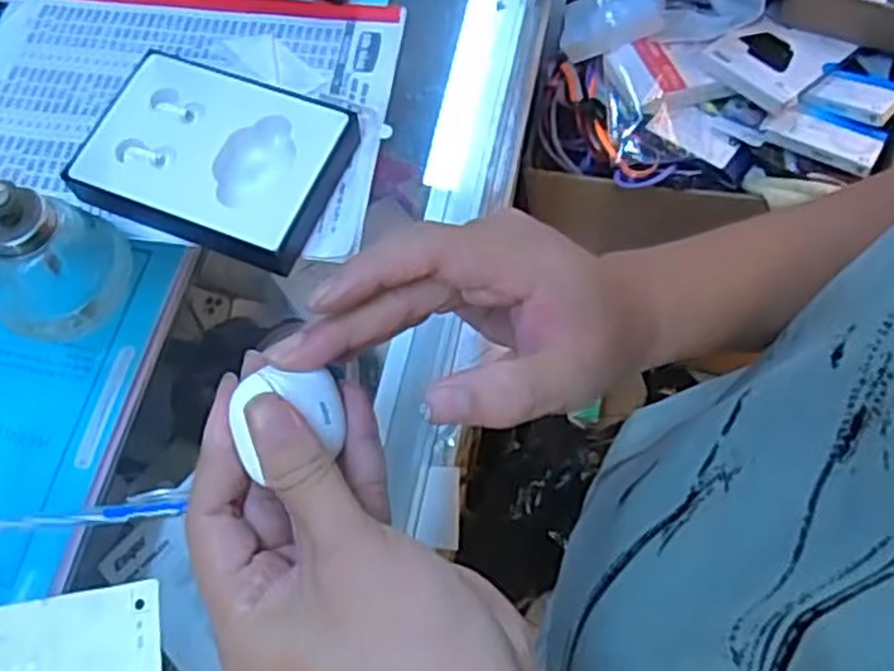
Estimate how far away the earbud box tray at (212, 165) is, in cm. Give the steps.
Opposite edges: (103, 115), (331, 200)
True size ≈ 15.6 cm
Apparent size = √((331 − 103)² + (200 − 115)²) = 243 px
Focal length ≈ 820 px
Depth = focal length × true size / apparent size = 820 × 15.6 / 243 = 52.6 cm
